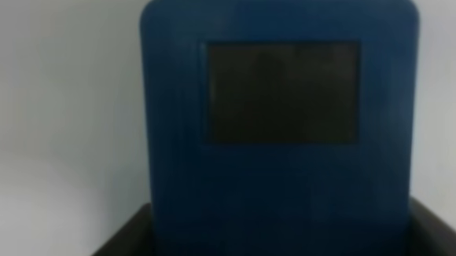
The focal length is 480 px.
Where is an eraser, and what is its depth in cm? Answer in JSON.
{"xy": [279, 55], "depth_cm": 9.2}
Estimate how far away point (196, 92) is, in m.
0.093
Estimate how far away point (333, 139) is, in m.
0.095
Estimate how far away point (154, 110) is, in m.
0.094
